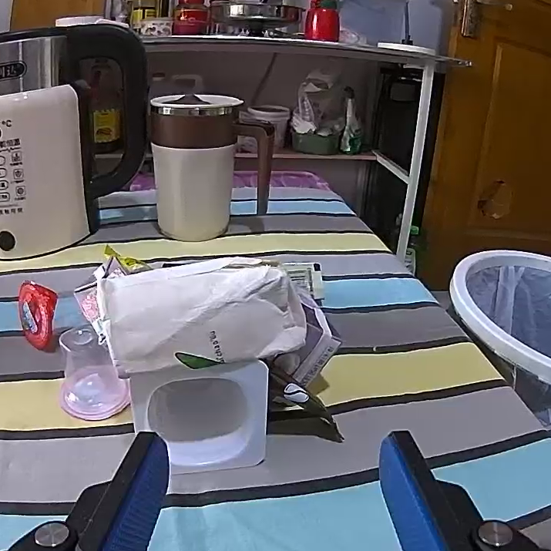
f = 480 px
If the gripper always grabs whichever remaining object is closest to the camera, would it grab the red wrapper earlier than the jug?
yes
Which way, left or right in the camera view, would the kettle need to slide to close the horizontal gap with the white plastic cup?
right
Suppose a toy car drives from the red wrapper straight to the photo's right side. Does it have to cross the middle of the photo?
yes
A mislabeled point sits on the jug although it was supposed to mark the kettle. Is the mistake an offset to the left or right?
right
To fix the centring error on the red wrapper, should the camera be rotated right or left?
left
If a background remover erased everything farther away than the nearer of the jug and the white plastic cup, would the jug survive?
no
